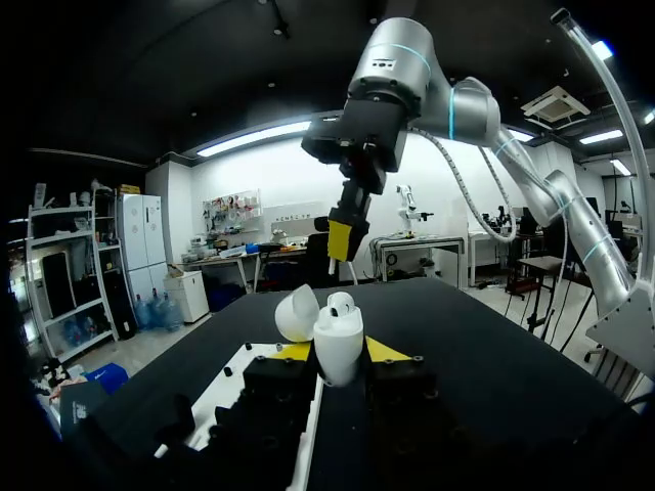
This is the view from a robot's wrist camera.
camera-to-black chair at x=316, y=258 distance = 2095 millimeters
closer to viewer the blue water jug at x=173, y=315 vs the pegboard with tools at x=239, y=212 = the blue water jug
